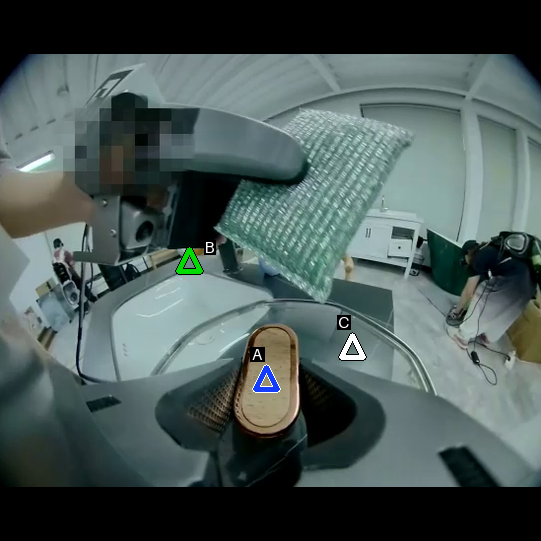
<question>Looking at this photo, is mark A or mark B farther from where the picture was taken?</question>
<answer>Of mark A and mark B, the more remote from the camera is mark B.</answer>
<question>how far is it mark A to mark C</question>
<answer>distance from mark A to mark C is roughly 15 cm</answer>
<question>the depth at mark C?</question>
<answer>The distance from the camera to mark C is 16 cm.</answer>
